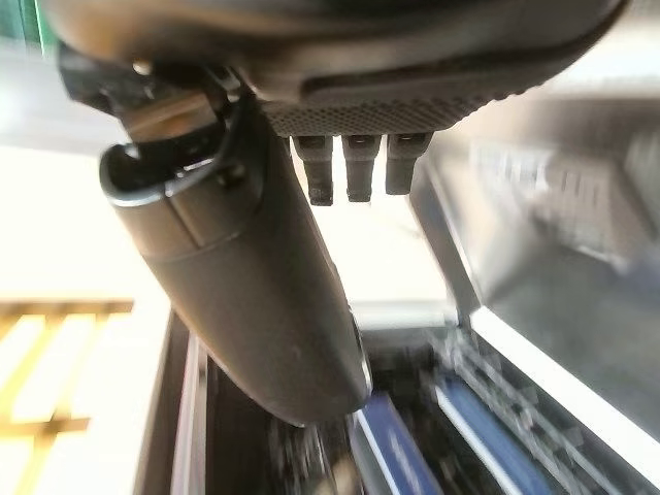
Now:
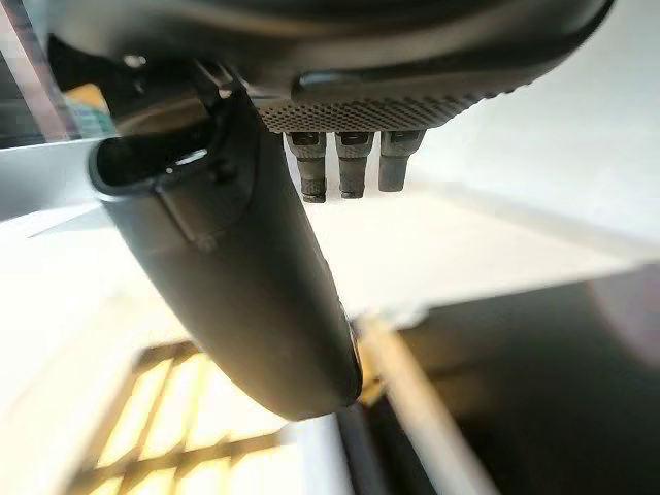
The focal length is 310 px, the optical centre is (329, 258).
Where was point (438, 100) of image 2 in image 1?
on the gripper
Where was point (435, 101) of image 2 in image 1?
on the gripper
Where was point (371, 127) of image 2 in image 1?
on the gripper
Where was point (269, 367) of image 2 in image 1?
on the gripper
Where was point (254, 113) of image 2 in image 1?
on the gripper
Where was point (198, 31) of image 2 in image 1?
on the gripper
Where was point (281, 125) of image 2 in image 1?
on the gripper
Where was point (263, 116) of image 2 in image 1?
on the gripper
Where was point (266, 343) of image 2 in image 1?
on the gripper
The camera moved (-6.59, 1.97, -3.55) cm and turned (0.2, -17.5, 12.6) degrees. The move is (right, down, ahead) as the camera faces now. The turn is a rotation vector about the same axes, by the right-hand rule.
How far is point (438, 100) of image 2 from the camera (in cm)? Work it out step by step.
Match in image 1: it moves with the camera, so can't triangulate
Estimated depth: about 6.3 cm
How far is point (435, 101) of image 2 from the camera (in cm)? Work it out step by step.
Match in image 1: it moves with the camera, so can't triangulate
Estimated depth: about 6.4 cm
